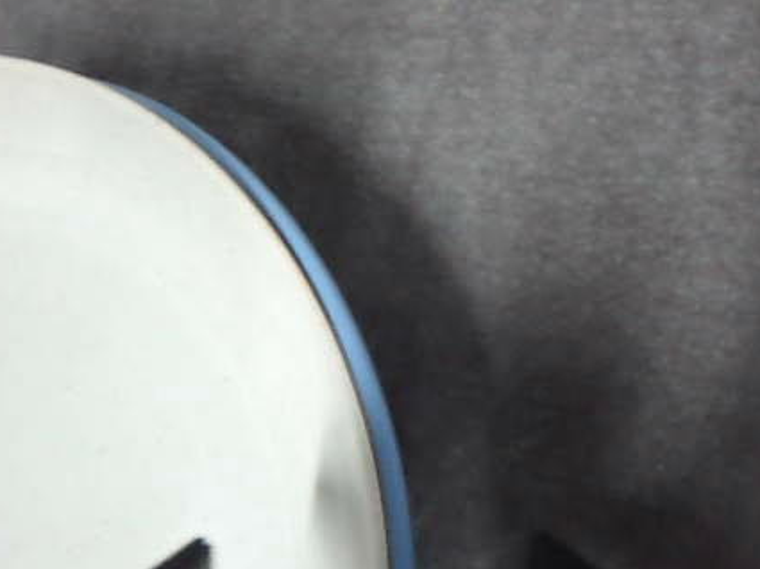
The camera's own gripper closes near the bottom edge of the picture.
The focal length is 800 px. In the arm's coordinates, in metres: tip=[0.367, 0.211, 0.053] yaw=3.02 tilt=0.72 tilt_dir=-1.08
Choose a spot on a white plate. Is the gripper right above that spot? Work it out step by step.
White plate: pixel (47, 389)
Going straight down, the gripper lands at: (372, 563)
Gap right in the picture ~ -0.079 m
Gap up in the picture ~ 0.034 m
Picture right, in the arm's axes = (cos(yaw), sin(yaw)) = (cos(3.02), sin(3.02)) = (-0.993, 0.121)
Picture up, in the arm's axes = (-sin(yaw), cos(yaw)) = (-0.121, -0.993)
Move = gap right * picture right + gap up * picture up = -0.079 * (-0.993, 0.121) + 0.034 * (-0.121, -0.993) = (0.074, -0.043) m
Goal = tip + move = (0.367, 0.211) + (0.074, -0.043) = (0.441, 0.168) m
Length of the move = sqrt(0.074**2 + (-0.043)**2) = 0.086 m
Lined up (within 0.02 m)? 0.086 >= 0.02, so no
